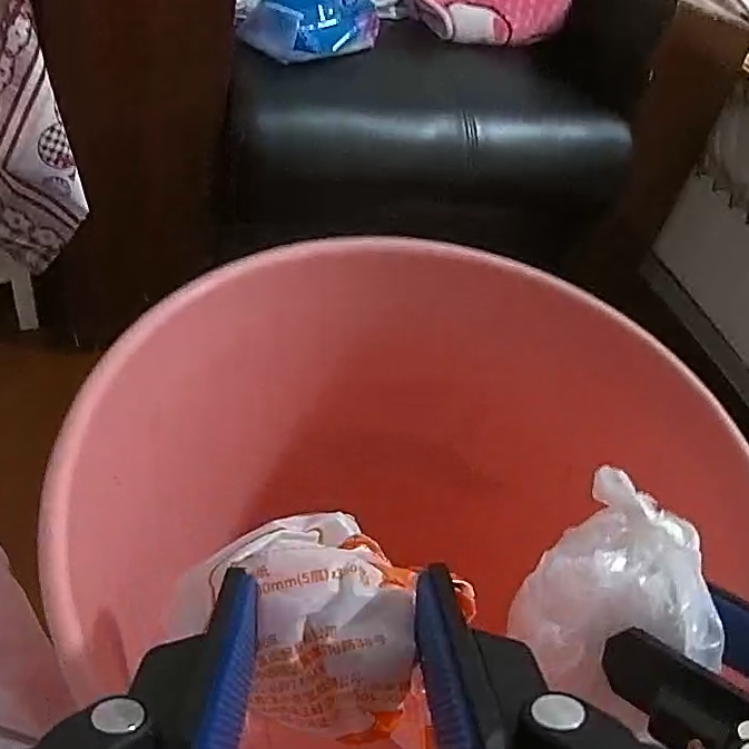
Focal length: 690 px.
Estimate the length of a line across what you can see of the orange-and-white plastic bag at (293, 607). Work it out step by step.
Actual size ≈ 4.4 cm
Edge pixels: (291, 726), (295, 516)
Apparent size = √((295 − 291)² + (726 − 516)²) = 210 px
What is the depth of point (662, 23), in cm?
71.0
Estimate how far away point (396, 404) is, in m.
0.301
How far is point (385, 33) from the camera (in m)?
0.778
